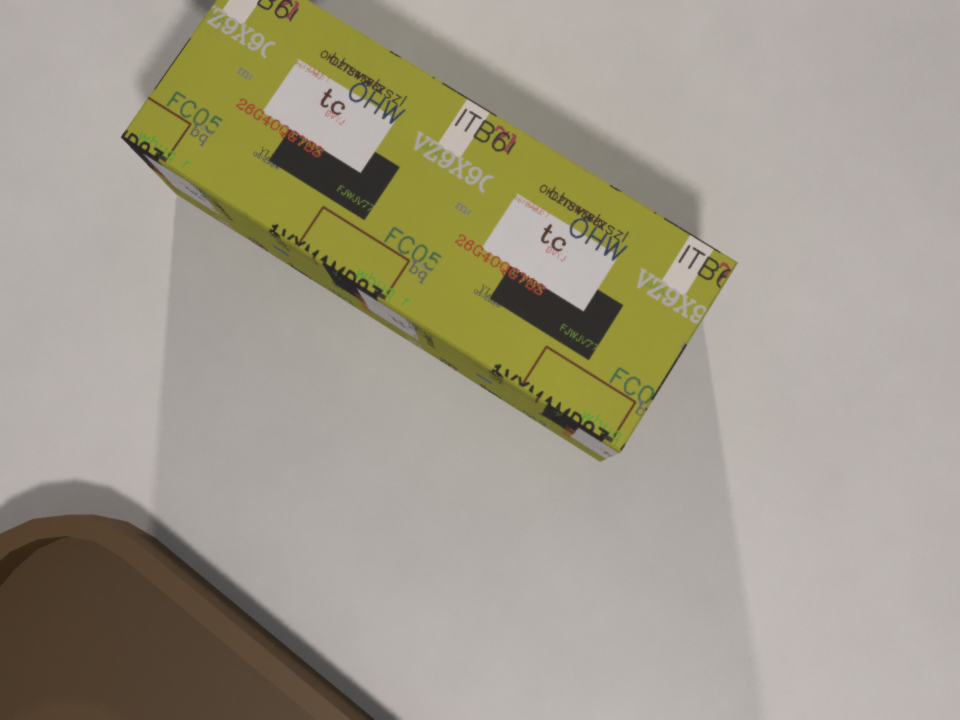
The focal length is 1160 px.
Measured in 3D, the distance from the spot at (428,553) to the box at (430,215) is 13.3 cm.
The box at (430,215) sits 38.4 cm from the camera.
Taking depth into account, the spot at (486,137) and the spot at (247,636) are 19.2 cm apart.
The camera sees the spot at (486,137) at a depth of 38.7 cm.
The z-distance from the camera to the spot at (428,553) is 43.9 cm.
